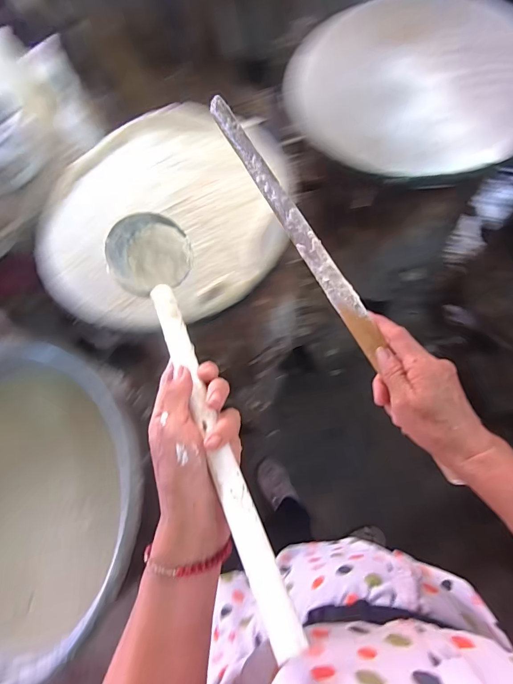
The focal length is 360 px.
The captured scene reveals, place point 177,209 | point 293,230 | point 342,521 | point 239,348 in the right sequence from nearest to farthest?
1. point 293,230
2. point 177,209
3. point 239,348
4. point 342,521

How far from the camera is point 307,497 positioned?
4.132 feet

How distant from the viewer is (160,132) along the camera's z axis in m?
0.578

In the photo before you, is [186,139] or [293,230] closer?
[293,230]

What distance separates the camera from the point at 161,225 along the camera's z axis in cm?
39.1

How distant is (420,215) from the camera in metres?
0.625

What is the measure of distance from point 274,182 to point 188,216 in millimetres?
216

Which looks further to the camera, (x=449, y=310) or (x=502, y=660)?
(x=449, y=310)

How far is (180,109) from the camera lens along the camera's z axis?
1.914 ft

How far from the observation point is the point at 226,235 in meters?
0.514

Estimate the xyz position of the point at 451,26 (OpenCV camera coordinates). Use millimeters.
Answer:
(304, -492, 558)

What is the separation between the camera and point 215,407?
0.276 metres

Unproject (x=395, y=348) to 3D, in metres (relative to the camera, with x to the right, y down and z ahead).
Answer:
(0.128, 0.006, 0.330)

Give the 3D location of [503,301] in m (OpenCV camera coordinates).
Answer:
(0.554, -0.091, 0.803)

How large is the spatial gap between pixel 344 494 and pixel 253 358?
0.727 m

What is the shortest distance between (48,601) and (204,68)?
4.661 feet

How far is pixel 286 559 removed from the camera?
0.461m

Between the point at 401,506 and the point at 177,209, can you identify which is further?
the point at 401,506

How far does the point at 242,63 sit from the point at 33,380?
1.135 meters

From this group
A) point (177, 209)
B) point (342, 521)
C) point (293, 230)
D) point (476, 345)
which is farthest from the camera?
point (342, 521)

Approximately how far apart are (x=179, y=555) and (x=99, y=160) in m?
0.587

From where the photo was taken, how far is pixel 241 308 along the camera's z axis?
569 mm

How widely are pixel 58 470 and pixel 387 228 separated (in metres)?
0.810
